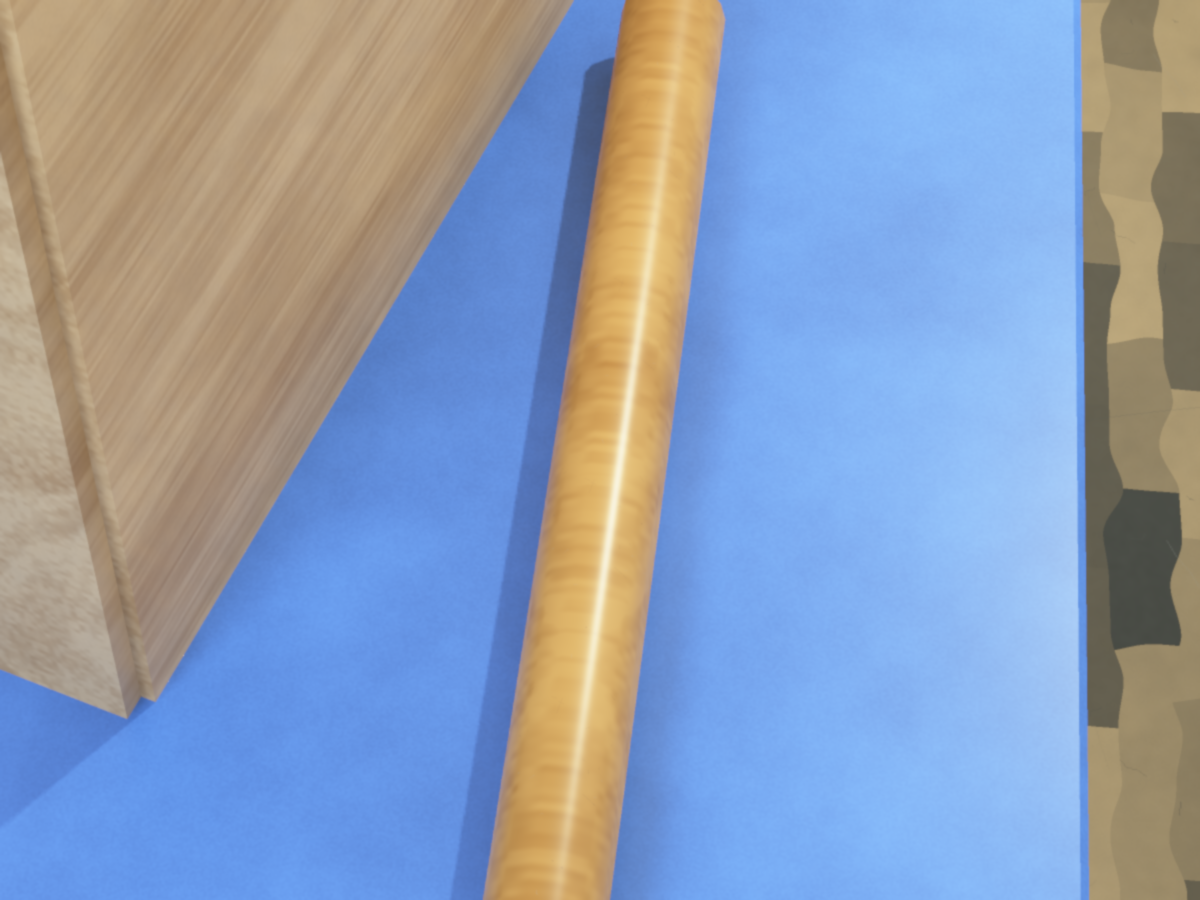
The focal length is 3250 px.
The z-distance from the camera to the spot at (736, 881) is 26.0 in.
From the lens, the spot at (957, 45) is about 31.2 in away.
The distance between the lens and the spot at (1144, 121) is 73.1 in.
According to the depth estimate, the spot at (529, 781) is 25.5 in from the camera.
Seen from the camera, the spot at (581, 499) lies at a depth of 27.0 in.
